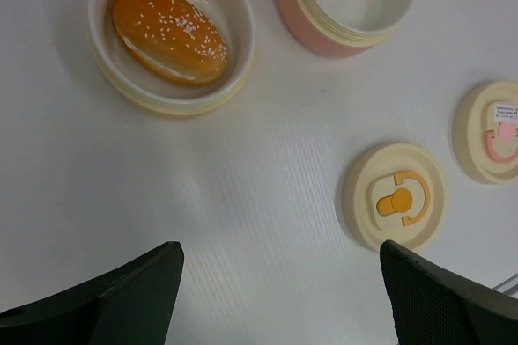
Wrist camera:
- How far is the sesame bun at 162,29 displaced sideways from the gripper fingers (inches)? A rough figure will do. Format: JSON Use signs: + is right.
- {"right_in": -3}
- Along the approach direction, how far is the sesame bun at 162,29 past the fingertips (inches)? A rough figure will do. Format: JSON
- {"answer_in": 6}
